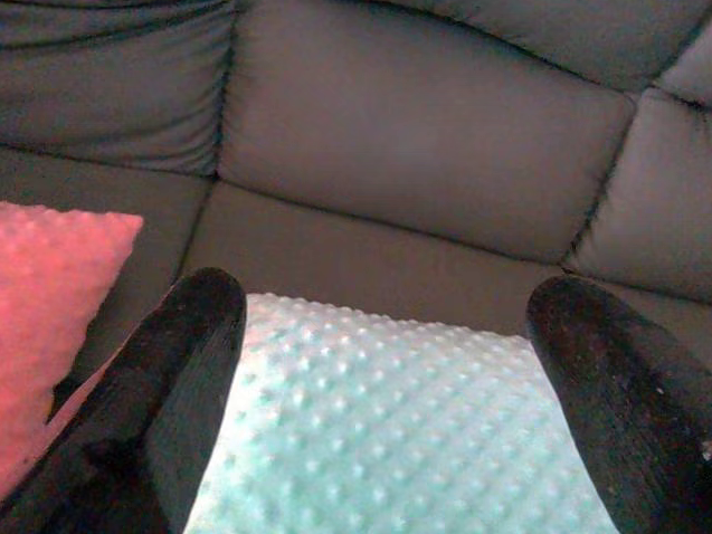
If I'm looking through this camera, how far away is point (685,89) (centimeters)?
59.2cm
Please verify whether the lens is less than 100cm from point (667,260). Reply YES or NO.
YES
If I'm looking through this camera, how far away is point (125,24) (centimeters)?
47.1cm
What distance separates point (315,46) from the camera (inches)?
20.5in
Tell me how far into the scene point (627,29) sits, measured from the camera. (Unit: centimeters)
52.6cm
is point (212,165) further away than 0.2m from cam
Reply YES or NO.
YES
